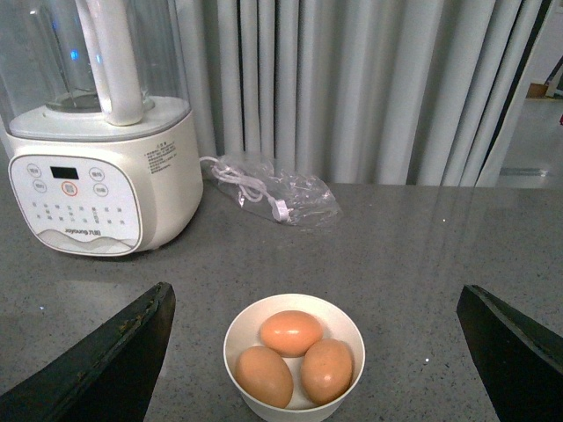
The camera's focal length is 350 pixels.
(1) Compute the depth of the point at (x=155, y=141) in camera coordinates. Measure in inches. A rough figure will do. Use a full sentence.
Solution: The camera sees the point at (x=155, y=141) at a depth of 15 inches.
(2) distance camera the point at (x=130, y=86)
Measure in inches. A rough figure will do. Use a full sentence.
Solution: The point at (x=130, y=86) appears at a camera distance of 14 inches.
(3) Need the camera-distance difference: the point at (x=549, y=202) minus the point at (x=106, y=14). Measure in inches. A rough figure will do. Use a full sentence.
Solution: Measured from the camera, the point at (x=549, y=202) sits behind the point at (x=106, y=14) by 11 inches.
(4) Depth-wise, the point at (x=352, y=149) or the point at (x=357, y=224): which comes first? Use a full sentence.
Solution: Between the point at (x=352, y=149) and the point at (x=357, y=224), the one more in the foreground is the point at (x=357, y=224).
